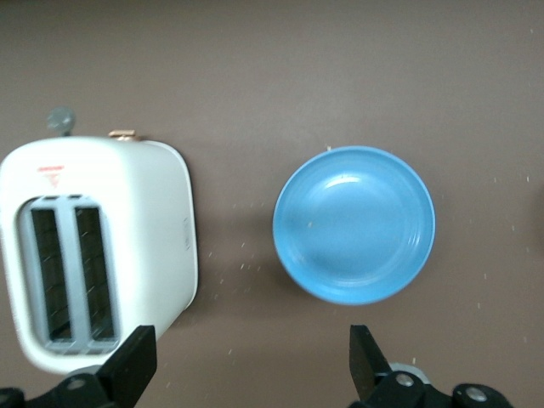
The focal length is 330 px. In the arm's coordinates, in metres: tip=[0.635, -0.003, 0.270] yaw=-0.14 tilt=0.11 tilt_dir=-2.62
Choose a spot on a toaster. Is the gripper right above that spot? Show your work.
Toaster: pixel (97, 214)
Going straight down, the gripper lands at: (283, 225)
Error right in the image: about -0.171 m
Error up in the image: about 0.036 m
Image right, in the arm's axes = (cos(yaw), sin(yaw)) = (cos(-0.14), sin(-0.14)) = (0.990, -0.140)
Image up, in the arm's axes = (-sin(yaw), cos(yaw)) = (0.140, 0.990)
Move = error right * image right + error up * image up = -0.171 * (0.990, -0.140) + 0.036 * (0.140, 0.990) = (-0.164, 0.060) m
Goal = tip + move = (0.635, -0.003) + (-0.164, 0.060) = (0.471, 0.057) m
Distance to move = sqrt((-0.164)^2 + 0.060^2) = 0.175 m
Lined up (within 0.02 m)? 0.175 >= 0.02, so no
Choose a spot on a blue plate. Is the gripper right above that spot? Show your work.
Blue plate: pixel (354, 225)
Going straight down, the gripper lands at: (283, 225)
Error right in the image: about 0.089 m
Error up in the image: about -0.002 m
Image right, in the arm's axes = (cos(yaw), sin(yaw)) = (cos(-0.14), sin(-0.14)) = (0.990, -0.140)
Image up, in the arm's axes = (-sin(yaw), cos(yaw)) = (0.140, 0.990)
Move = error right * image right + error up * image up = 0.089 * (0.990, -0.140) + (-0.002) * (0.140, 0.990) = (0.088, -0.014) m
Goal = tip + move = (0.635, -0.003) + (0.088, -0.014) = (0.723, -0.017) m
Distance to move = sqrt(0.088^2 + (-0.014)^2) = 0.089 m
Lined up (within 0.02 m)? 0.089 >= 0.02, so no
